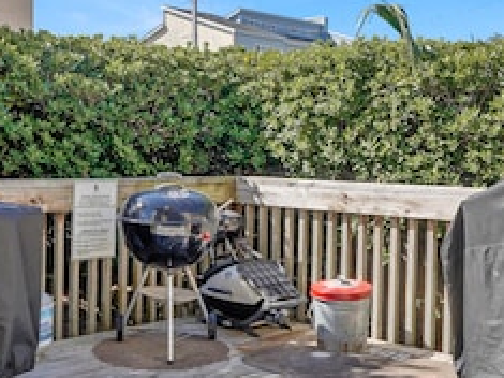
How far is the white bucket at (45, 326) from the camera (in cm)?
384.2
